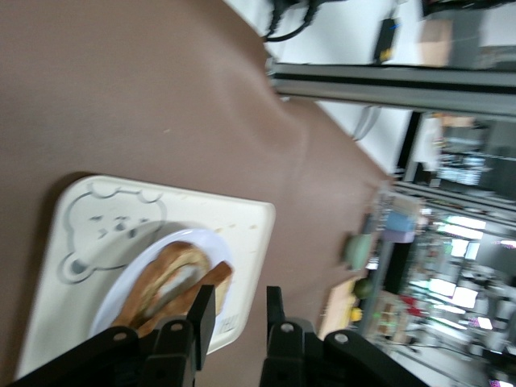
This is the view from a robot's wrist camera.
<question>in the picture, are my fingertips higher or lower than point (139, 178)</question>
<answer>lower</answer>
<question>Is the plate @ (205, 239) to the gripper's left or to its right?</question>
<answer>left</answer>
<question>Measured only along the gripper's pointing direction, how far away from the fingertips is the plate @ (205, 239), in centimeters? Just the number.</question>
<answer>26.5</answer>
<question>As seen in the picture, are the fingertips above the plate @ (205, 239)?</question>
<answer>no</answer>
